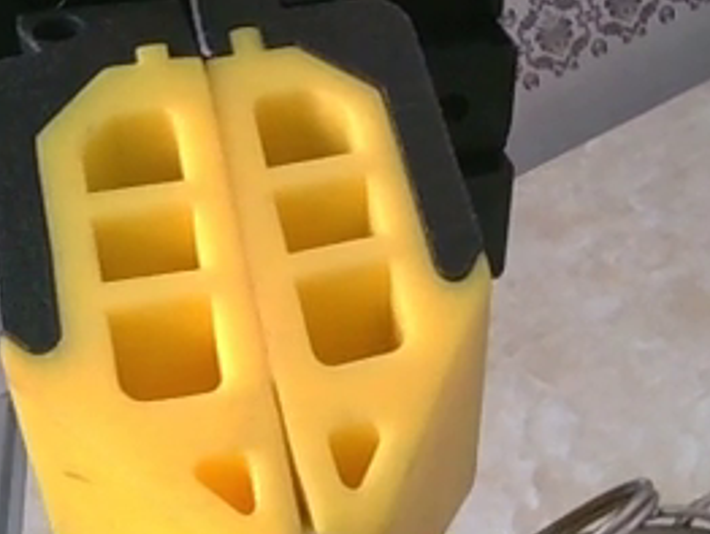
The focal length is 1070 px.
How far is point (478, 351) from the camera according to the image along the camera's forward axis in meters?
0.113

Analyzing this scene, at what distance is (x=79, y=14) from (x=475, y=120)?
0.066 m

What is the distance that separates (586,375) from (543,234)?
149 millimetres

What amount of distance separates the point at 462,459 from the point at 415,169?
0.104ft

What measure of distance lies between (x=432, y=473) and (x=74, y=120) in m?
0.054

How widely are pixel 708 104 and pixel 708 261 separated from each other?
18.7cm

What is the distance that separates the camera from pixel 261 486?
0.100 metres

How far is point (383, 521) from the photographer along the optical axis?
100 mm

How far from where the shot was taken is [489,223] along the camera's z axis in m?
0.170

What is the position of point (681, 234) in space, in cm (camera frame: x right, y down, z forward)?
(20.5, -2.1, 67.0)

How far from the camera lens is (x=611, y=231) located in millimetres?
701

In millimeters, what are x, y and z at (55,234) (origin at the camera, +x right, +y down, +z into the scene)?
(-31, -3, 110)

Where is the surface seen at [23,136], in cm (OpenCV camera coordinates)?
(-3.6, -1.4, 11.5)

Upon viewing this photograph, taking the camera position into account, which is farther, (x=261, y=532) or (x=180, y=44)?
(x=180, y=44)

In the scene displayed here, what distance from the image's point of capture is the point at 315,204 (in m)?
0.116

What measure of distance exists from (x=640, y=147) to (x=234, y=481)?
0.708m

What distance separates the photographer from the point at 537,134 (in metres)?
0.847

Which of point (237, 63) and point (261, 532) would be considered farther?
point (237, 63)

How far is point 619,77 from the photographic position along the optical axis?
2.767 ft

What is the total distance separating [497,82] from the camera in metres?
0.167
